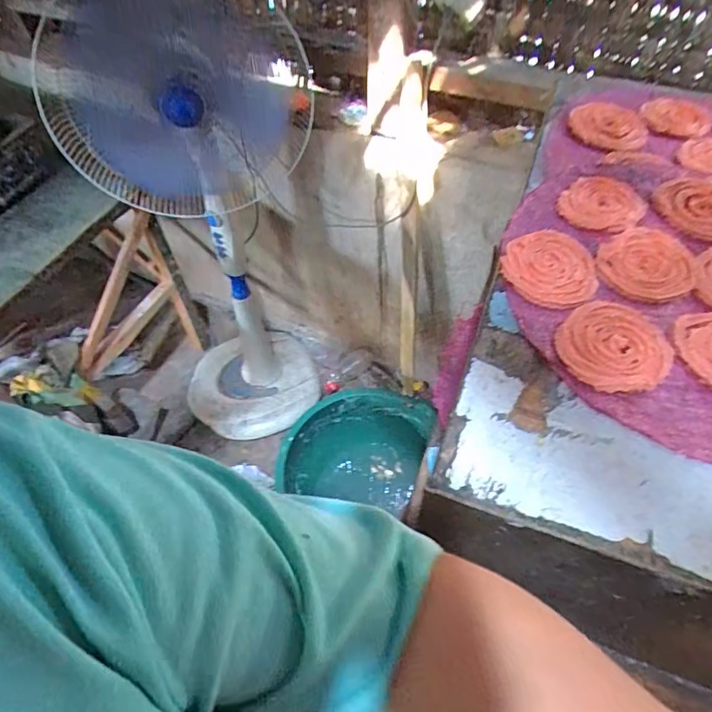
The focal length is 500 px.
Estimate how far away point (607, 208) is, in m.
0.492
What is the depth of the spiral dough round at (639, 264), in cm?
45.1
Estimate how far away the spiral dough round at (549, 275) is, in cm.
45.0
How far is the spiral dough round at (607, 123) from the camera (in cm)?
57.6
